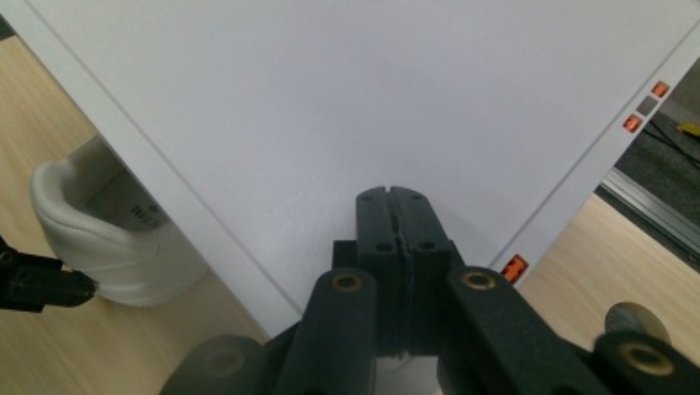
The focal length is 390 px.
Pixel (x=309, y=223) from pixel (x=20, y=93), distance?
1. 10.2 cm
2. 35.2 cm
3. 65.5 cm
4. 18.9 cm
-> 2.
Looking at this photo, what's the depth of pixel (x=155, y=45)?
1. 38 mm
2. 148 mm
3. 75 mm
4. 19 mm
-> 2.
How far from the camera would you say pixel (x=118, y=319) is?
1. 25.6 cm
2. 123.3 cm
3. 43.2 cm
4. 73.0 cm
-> 1.
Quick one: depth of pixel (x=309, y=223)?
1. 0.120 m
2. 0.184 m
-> 1.
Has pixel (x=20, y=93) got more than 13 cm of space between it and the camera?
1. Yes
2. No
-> 1.
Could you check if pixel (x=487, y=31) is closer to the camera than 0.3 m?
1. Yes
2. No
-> 1.
